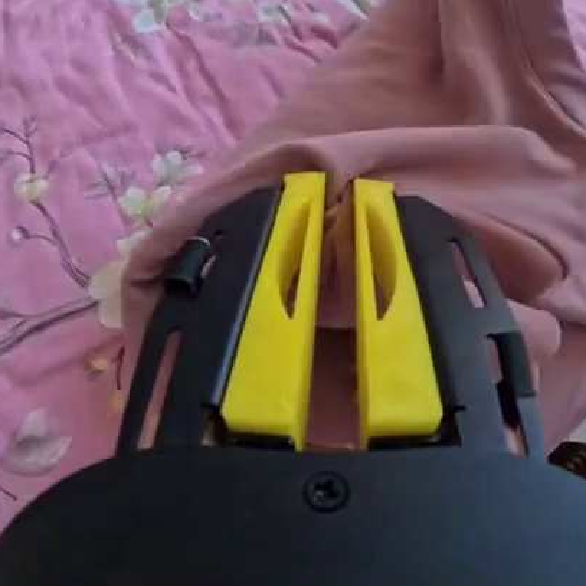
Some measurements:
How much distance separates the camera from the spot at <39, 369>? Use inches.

11 in.

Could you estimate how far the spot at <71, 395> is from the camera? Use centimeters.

Somewhere near 27 cm.

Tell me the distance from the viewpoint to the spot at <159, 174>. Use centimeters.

31 cm, roughly.

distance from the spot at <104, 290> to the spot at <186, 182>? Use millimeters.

Looks like 107 mm.

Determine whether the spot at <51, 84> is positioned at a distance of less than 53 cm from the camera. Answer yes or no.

yes

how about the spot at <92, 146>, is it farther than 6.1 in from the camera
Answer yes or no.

yes

